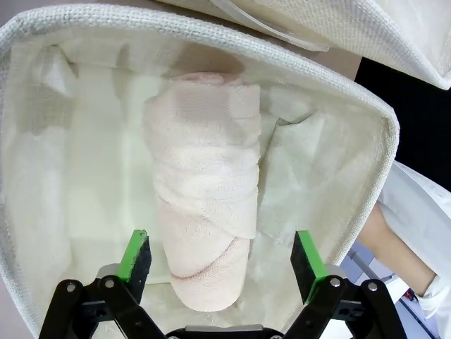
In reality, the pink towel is 71 millimetres wide.
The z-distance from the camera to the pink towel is 162 millimetres.
